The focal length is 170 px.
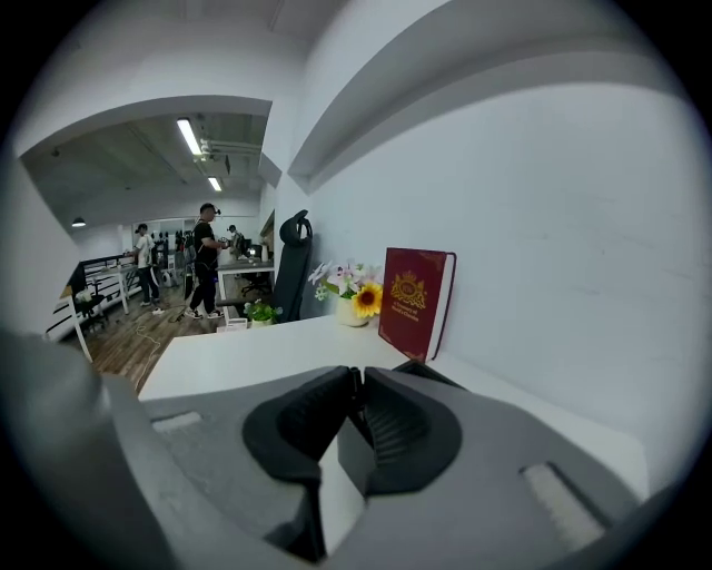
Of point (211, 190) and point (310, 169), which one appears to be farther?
point (211, 190)

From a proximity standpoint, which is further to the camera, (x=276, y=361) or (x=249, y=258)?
(x=249, y=258)

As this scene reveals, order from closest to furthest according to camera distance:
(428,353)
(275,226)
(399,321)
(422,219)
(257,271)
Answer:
(428,353) → (399,321) → (422,219) → (275,226) → (257,271)

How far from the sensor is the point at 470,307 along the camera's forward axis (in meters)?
0.303

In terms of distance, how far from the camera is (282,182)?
997mm

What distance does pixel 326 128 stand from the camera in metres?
0.542

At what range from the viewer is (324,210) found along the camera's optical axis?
85.7 centimetres

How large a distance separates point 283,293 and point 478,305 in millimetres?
837

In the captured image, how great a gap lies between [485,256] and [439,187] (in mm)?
186

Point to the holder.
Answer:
(428,377)

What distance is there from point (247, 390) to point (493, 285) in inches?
14.40

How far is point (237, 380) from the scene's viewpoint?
22.9cm

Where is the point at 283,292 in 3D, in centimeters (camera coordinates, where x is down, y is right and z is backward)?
(4.4, -39.5, -84.2)

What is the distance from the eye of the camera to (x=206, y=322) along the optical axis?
178.6 cm

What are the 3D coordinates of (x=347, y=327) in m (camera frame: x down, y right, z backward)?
(0.123, -0.029, -0.458)

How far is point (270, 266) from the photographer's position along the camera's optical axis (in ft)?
6.269

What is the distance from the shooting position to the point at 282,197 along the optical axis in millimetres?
1012

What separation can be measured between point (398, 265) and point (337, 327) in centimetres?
23.9

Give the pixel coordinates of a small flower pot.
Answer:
(357, 298)
